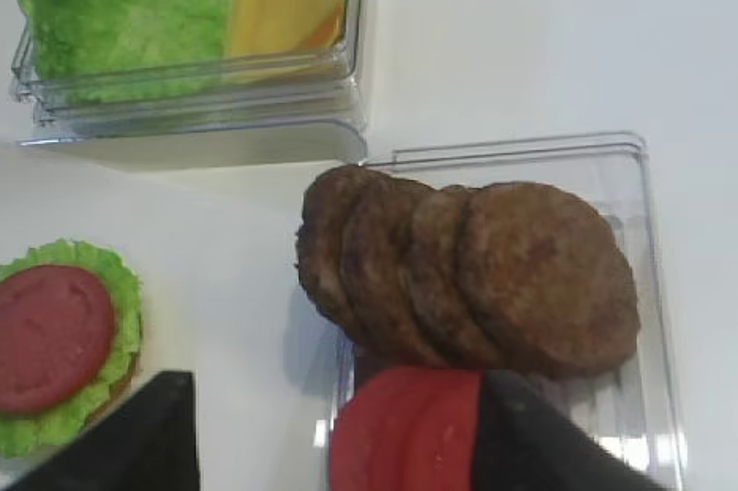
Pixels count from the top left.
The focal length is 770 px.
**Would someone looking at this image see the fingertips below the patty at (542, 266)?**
yes

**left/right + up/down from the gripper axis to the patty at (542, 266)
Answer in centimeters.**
9 centimeters to the right, 5 centimeters down

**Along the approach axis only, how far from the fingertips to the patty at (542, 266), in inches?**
8 inches

